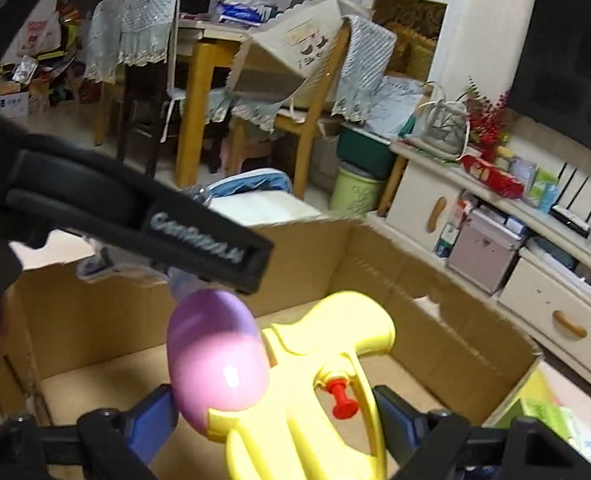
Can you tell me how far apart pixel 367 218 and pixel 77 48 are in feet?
8.601

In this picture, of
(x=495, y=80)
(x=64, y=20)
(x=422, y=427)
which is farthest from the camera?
(x=64, y=20)

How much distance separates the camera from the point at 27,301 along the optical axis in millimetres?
189

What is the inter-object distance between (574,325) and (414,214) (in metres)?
0.674

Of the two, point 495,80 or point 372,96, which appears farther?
point 372,96

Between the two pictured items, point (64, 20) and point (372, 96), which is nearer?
point (372, 96)

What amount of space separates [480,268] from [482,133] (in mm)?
515

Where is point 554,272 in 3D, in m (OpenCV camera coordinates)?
(0.794, 0.067, 1.011)

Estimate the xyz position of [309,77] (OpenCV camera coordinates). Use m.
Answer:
(0.055, -0.611, 1.382)

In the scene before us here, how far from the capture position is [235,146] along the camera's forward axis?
1.743 meters

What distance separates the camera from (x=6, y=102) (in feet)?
7.237

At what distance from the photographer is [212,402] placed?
10.0cm

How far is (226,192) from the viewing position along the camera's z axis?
0.524 m

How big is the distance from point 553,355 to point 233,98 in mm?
1578

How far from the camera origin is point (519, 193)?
1119 millimetres

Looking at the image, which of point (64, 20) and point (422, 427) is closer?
point (422, 427)

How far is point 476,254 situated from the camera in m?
1.178

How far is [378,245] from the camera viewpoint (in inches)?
12.97

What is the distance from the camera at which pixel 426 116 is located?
4.537 feet

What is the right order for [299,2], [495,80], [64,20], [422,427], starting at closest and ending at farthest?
1. [422,427]
2. [495,80]
3. [299,2]
4. [64,20]

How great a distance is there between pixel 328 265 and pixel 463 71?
141.0 centimetres

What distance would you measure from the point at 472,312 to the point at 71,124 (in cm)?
270.1

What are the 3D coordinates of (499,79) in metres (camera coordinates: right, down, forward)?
(0.775, -0.644, 1.275)
